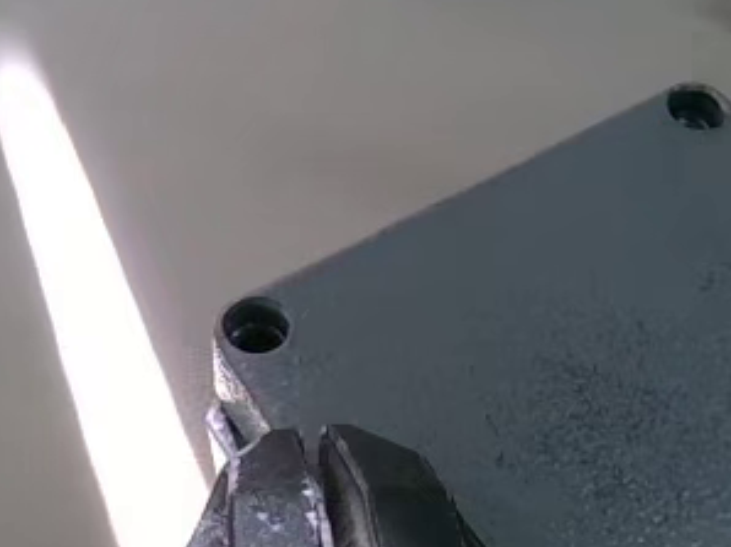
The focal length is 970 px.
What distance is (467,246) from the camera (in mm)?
126

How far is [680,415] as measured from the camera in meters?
0.113

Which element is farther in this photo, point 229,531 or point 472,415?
point 472,415

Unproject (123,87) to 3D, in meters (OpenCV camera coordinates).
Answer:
(-0.053, -0.040, 0.209)

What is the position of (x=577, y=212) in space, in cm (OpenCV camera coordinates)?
(2.7, -0.7, 13.0)

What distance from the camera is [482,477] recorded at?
107 millimetres

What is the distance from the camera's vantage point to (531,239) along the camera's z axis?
0.127 meters

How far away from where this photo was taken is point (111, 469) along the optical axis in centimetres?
15.6

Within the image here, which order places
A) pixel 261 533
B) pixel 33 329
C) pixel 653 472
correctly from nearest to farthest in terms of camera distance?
pixel 261 533, pixel 653 472, pixel 33 329

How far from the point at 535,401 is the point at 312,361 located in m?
0.026

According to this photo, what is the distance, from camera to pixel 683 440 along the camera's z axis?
4.40 inches

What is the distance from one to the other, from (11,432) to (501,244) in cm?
8.8

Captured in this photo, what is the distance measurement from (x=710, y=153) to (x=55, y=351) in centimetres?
10.9

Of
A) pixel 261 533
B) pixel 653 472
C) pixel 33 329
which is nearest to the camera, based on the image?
pixel 261 533

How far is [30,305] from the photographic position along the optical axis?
0.569ft

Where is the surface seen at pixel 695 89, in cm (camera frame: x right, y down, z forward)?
(4.4, -2.5, 14.3)

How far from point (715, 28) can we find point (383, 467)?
186 mm

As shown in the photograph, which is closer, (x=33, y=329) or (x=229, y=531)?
(x=229, y=531)

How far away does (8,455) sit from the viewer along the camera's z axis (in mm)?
154

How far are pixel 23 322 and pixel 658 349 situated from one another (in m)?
0.110

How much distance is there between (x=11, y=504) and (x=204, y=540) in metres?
0.089

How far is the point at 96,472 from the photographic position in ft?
0.508

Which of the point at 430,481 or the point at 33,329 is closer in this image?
the point at 430,481
